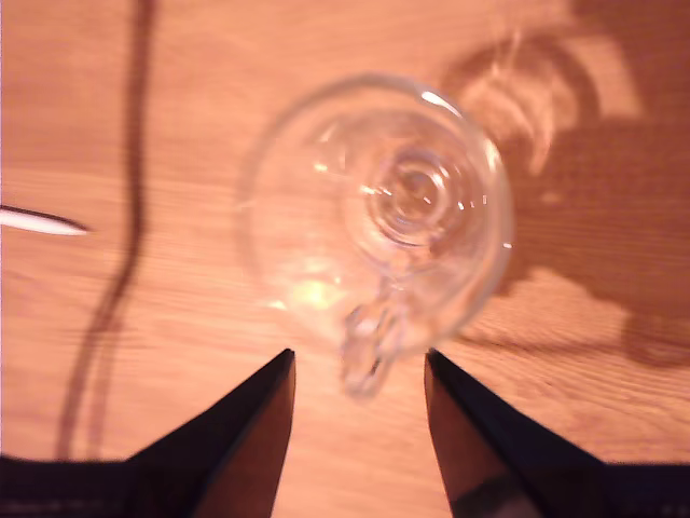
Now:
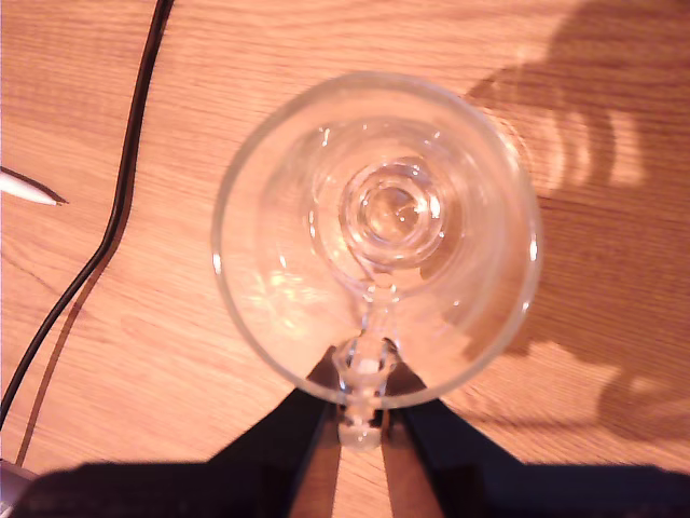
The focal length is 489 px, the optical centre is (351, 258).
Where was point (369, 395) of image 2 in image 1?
moved
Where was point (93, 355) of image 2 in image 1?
[136, 363]
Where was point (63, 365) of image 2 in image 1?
[111, 377]
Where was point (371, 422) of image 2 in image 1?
moved
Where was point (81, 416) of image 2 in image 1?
[135, 421]
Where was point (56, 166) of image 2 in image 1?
[75, 199]
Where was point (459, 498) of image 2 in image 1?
on the gripper
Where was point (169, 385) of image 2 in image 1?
[207, 377]
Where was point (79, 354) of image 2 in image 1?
[123, 364]
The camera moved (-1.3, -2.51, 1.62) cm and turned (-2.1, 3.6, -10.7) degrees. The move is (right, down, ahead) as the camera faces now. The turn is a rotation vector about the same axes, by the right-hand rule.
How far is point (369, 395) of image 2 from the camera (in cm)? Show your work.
In image 1: it moved, so can't triangulate
Estimated depth ≈ 10.6 cm
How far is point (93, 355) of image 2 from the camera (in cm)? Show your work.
In image 1: (136, 363)
Lens distortion: small
Without the rotation = (136, 363) rotated by (2.1, -3.6, 10.7) degrees = (85, 302)
Disparity in y = 302 - 355 = -53 px
Pixels from centre = 302 - 258 = 44 px
Depth = (focal length · move down - pixels from centre · move ahead) / disparity = (489 · (-2.51) - 44 · 1.62) / (-53) = (-1227.39 - 71.28) / (-53) = -1298.67 / (-53) = 24.5 cm
